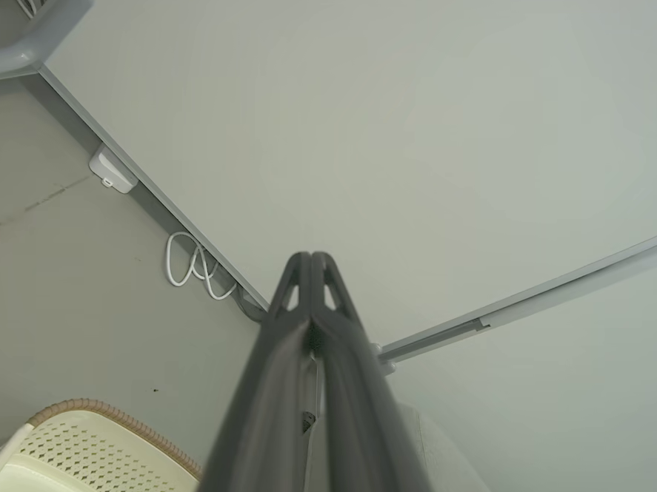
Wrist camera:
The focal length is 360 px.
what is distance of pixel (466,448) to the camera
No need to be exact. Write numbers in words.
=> one hundred sixteen centimetres
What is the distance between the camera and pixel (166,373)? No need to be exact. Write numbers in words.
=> sixty-five centimetres
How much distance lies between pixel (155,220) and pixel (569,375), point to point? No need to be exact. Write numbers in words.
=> one hundred eleven centimetres
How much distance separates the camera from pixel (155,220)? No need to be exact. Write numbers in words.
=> eighty centimetres
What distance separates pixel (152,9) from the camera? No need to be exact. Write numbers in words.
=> fifty-seven centimetres
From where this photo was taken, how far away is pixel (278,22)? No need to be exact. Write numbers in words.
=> fifty-seven centimetres
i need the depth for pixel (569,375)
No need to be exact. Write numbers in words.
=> ninety-six centimetres
